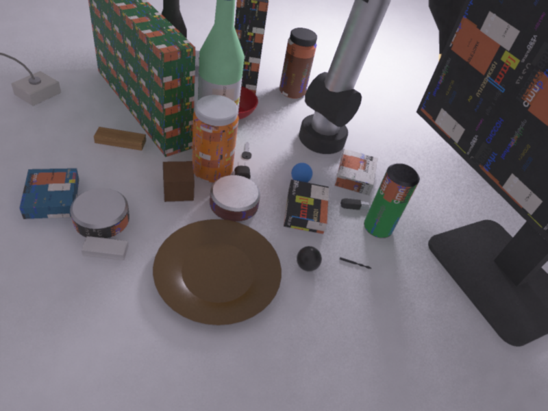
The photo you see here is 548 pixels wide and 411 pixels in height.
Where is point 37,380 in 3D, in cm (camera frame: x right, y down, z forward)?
(-28.7, 21.2, 55.7)

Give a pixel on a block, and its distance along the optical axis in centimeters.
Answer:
(178, 181), 75.3 centimeters

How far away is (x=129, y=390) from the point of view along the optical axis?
565mm

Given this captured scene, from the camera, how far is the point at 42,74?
36.61 inches

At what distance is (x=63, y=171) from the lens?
0.76m

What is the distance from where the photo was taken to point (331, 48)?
4.112ft

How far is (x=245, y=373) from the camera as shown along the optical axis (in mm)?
601

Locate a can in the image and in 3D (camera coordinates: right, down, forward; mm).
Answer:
[100,213], at (-265, 12, 702)

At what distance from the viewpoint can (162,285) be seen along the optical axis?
65.8 centimetres

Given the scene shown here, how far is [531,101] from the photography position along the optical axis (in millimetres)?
656

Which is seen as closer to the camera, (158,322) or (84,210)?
(158,322)

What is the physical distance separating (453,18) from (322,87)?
12.90 inches

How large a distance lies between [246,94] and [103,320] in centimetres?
56.9

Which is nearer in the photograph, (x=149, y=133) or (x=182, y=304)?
(x=182, y=304)

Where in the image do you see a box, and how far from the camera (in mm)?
(307, 207), 786 mm

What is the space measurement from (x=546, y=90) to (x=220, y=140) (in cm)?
48.1

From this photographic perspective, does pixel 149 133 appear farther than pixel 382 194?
Yes

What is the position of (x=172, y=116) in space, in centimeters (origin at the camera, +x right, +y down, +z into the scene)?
(-17.6, -15.6, 80.3)

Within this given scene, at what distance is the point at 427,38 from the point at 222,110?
3.007 ft

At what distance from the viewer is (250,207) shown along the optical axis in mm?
760
